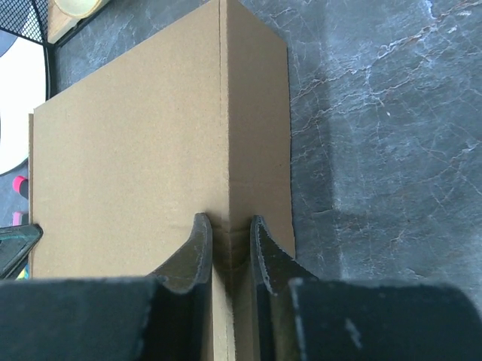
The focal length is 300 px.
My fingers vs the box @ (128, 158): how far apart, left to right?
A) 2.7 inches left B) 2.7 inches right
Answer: A) 2.7 inches left
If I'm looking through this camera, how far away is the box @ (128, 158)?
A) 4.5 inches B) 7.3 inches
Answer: B) 7.3 inches
